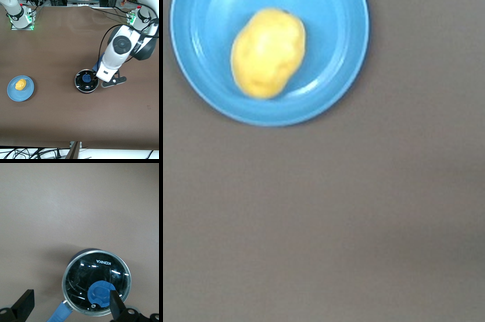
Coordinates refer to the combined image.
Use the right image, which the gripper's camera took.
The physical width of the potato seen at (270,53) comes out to 7 cm.
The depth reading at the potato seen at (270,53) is 52 cm.
